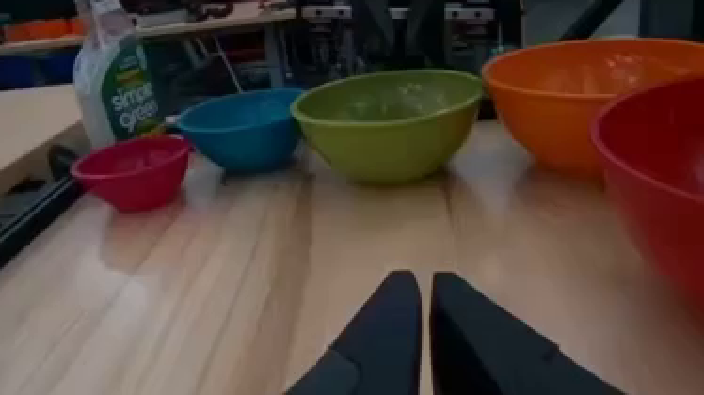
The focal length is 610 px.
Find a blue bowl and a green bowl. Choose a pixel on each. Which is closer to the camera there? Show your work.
Blue bowl: pixel (240, 132), depth ≈ 64.1 cm
Green bowl: pixel (383, 142), depth ≈ 55.3 cm
Comparison: 55.3 < 64.1
Closer to the camera: green bowl
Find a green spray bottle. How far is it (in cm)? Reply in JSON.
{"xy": [115, 89], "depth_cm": 66.1}
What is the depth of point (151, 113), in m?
0.706
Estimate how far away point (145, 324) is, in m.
0.429
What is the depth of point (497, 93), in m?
0.539
